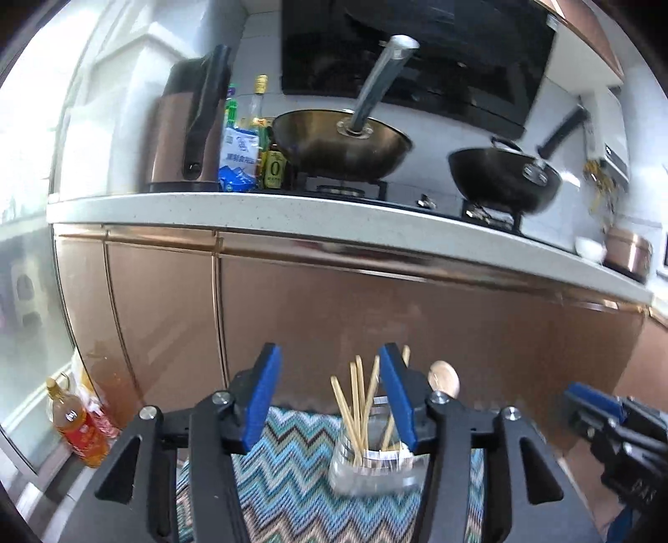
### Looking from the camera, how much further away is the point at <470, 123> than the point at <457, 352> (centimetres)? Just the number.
33.4

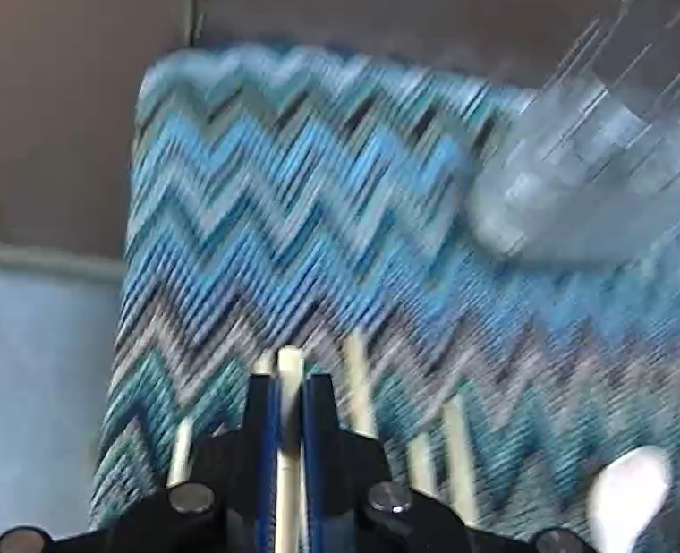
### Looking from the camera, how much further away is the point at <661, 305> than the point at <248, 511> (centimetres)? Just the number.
25.9

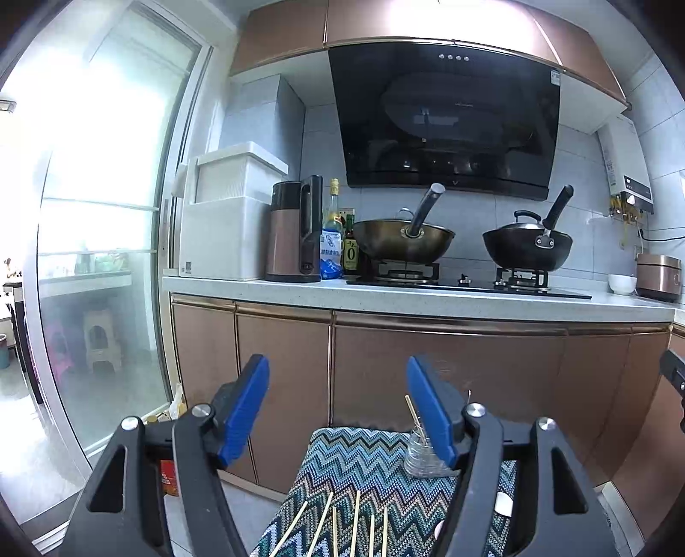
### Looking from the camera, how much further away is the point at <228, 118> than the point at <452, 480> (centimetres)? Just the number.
49.6

